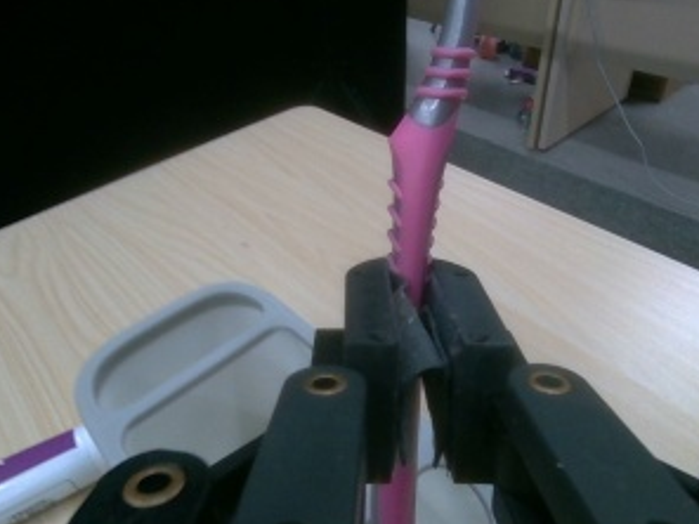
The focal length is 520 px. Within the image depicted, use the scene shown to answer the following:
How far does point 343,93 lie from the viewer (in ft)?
3.05

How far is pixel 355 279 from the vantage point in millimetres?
95

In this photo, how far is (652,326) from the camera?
32.2cm

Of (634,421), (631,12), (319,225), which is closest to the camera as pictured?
(634,421)

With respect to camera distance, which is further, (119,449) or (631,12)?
(631,12)

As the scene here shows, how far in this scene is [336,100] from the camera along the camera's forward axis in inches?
36.35

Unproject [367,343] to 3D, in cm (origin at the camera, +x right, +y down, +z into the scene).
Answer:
(0.3, 1.2, 7.5)

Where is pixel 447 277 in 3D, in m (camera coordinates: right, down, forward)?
(0.018, 0.003, 0.096)

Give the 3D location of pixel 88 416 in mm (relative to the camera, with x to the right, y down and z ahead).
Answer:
(-85, 51, 168)

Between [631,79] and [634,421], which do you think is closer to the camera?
[634,421]

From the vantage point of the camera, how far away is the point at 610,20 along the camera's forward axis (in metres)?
1.41

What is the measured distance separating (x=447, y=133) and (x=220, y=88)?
707 millimetres

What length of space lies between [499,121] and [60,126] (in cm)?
165.5

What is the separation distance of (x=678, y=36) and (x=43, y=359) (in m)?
1.55

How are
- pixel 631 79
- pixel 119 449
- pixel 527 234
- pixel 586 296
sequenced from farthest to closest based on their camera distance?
pixel 631 79 → pixel 527 234 → pixel 586 296 → pixel 119 449

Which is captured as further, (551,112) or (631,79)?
(631,79)

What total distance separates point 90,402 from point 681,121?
7.114 ft

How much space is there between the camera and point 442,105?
0.283ft

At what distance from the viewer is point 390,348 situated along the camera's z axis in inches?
2.95

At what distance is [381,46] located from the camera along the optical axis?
979mm

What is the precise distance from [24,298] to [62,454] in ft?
0.59

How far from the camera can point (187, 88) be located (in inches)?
27.14

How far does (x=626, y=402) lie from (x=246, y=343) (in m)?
0.22
